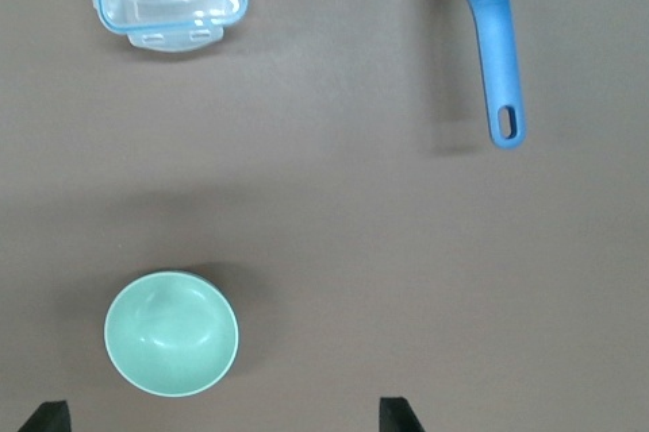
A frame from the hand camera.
**Question:** find the forward offset of the green bowl seen at x=172, y=332 from the fingertips along the tool axis
Use inches. Round it.
**Answer:** 16 inches.

**Question:** To grab the green bowl seen at x=172, y=332, do I steer left or right?
**Answer:** Left.

